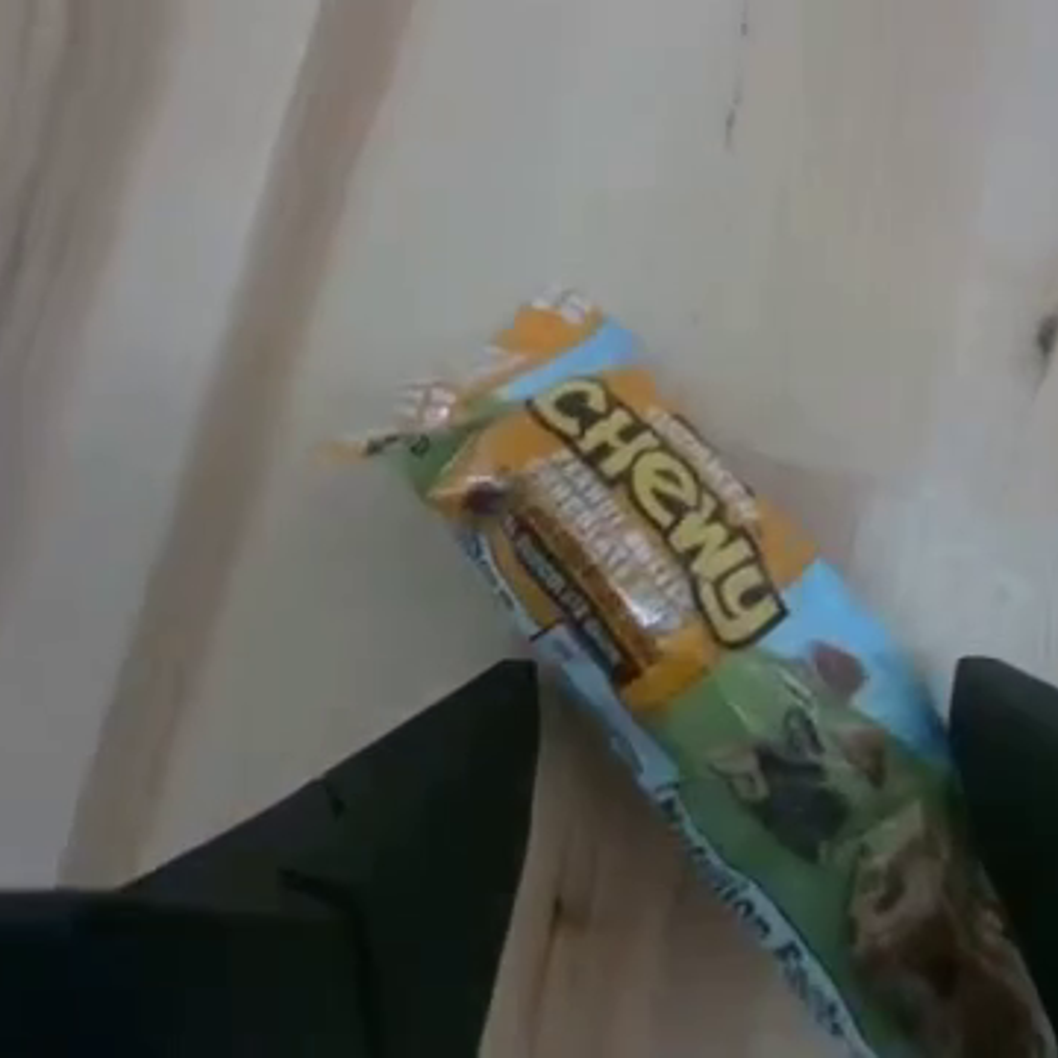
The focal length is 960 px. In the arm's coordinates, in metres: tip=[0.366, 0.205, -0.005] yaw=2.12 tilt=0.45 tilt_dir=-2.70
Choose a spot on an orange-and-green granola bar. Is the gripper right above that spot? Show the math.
Orange-and-green granola bar: at (642, 574)
Going straight down, the gripper lands at: (749, 698)
Error right in the image ≈ -0.013 m
Error up in the image ≈ 0.014 m
Image right, in the arm's axes = (cos(yaw), sin(yaw)) = (cos(2.12), sin(2.12)) = (-0.522, 0.853)
Image up, in the arm's axes = (-sin(yaw), cos(yaw)) = (-0.853, -0.522)
Move = error right × image right + error up × image up = -0.013 × (-0.522, 0.853) + 0.014 × (-0.853, -0.522) = (-0.005, -0.018) m
Goal = tip + move = (0.366, 0.205) + (-0.005, -0.018) = (0.361, 0.187) m
Distance to move = √((-0.005)² + (-0.018)²) = 0.019 m
Lined up (within 0.02 m)? 0.019 < 0.02, so yes
